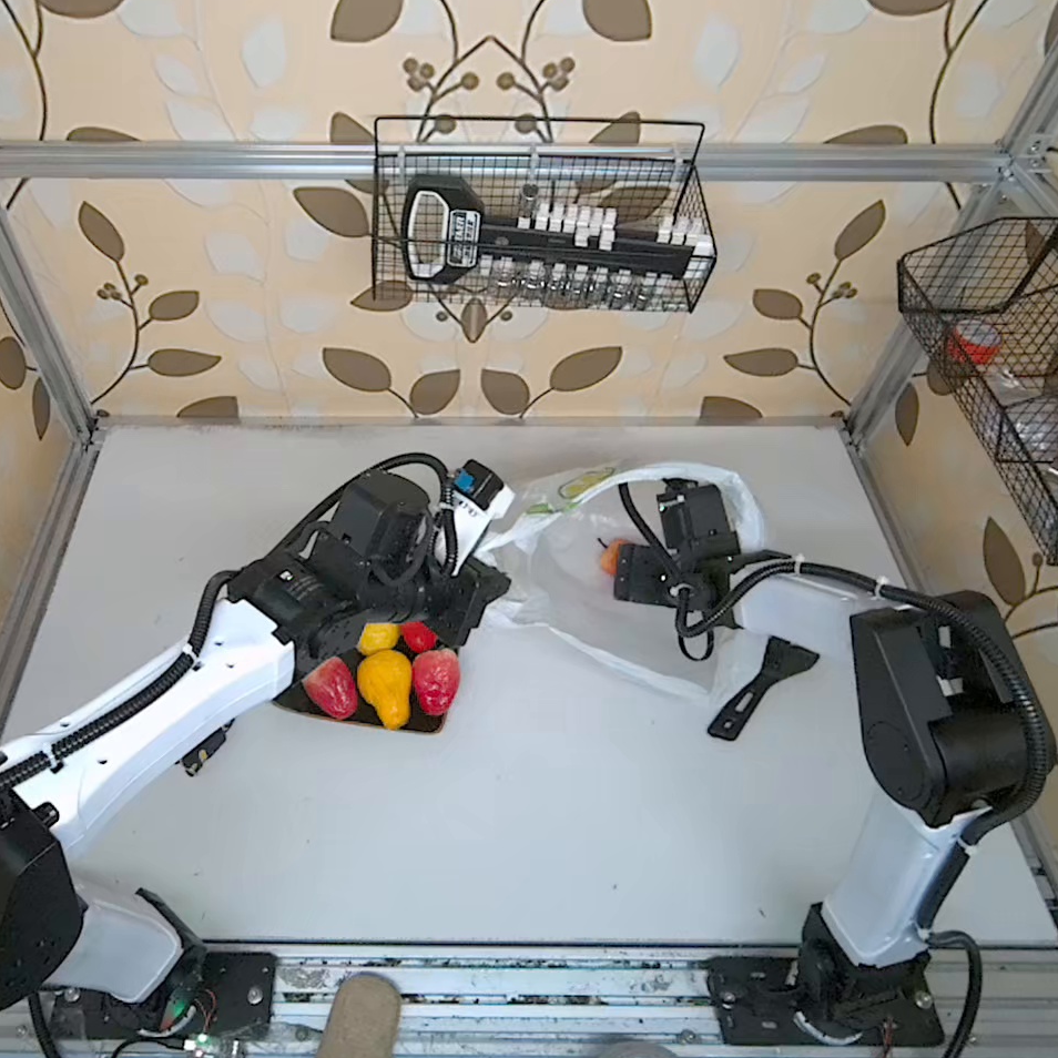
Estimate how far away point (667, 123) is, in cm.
92.1
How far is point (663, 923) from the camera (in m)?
0.800
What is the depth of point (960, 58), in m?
0.861
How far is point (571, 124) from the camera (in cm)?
91.5
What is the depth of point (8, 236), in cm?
102.6
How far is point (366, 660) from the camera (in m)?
0.926
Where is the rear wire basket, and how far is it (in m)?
(449, 227), 0.850 m
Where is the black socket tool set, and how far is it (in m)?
(581, 252), 0.838 m
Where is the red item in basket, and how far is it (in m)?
(974, 342), 0.892 m
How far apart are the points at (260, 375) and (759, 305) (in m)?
0.707
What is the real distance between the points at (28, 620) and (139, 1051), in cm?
53.5
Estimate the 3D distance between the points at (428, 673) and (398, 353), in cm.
48.3
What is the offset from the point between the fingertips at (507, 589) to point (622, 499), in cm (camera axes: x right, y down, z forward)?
12.2, -8.5, 5.5
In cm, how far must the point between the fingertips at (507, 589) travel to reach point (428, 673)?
19.6
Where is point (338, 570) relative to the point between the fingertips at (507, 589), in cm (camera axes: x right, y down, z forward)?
-14.2, -3.1, -16.8
